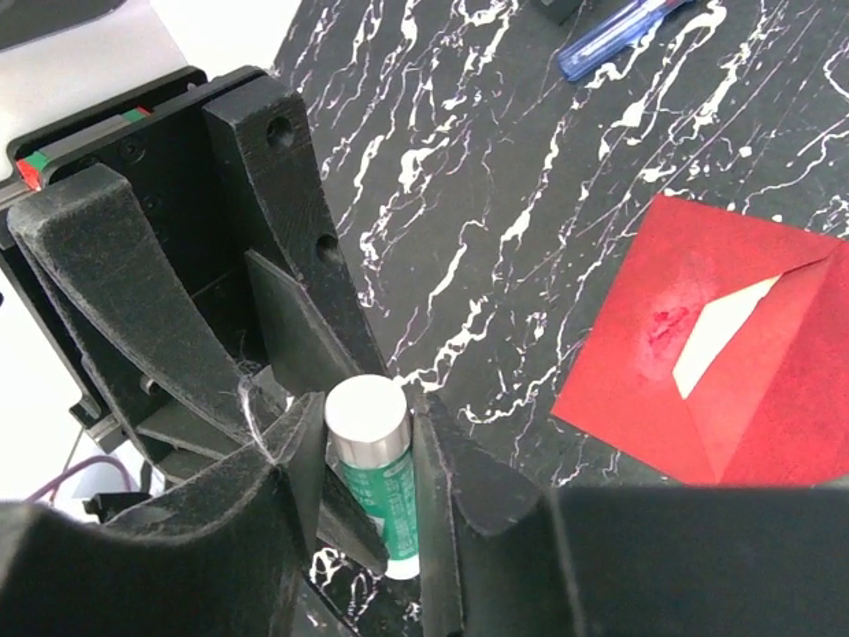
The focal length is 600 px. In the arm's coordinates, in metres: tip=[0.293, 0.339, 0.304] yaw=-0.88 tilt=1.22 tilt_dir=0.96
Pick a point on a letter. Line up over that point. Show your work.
Letter: pixel (722, 333)
Where the gripper would land: (366, 405)
Offset right in the picture ≈ 0.049 m
Offset up in the picture ≈ 0.069 m
Picture right, in the arm's axes = (cos(yaw), sin(yaw)) = (cos(-0.88), sin(-0.88)) = (0.637, -0.771)
Picture up, in the arm's axes = (-sin(yaw), cos(yaw)) = (0.771, 0.637)
Move = offset right × picture right + offset up × picture up = 0.049 × (0.637, -0.771) + 0.069 × (0.771, 0.637) = (0.084, 0.006) m
New position = tip + move = (0.293, 0.339) + (0.084, 0.006) = (0.377, 0.345) m
Distance to move = √(0.084² + 0.006²) = 0.084 m
Lined up before the move (within 0.02 m)? 0.084 ≥ 0.02, so no
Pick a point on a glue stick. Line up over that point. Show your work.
Glue stick: pixel (371, 465)
Where the gripper would land: (366, 405)
Offset right in the picture ≈ 0.006 m
Offset up in the picture ≈ -0.015 m
Picture right, in the arm's axes = (cos(yaw), sin(yaw)) = (cos(-0.88), sin(-0.88)) = (0.637, -0.771)
Picture up, in the arm's axes = (-sin(yaw), cos(yaw)) = (0.771, 0.637)
Move = offset right × picture right + offset up × picture up = 0.006 × (0.637, -0.771) + (-0.015) × (0.771, 0.637) = (-0.008, -0.014) m
New position = tip + move = (0.293, 0.339) + (-0.008, -0.014) = (0.285, 0.325) m
Distance to move = √((-0.008)² + (-0.014)²) = 0.016 m
Lined up before the move (within 0.02 m)? 0.016 < 0.02, so yes
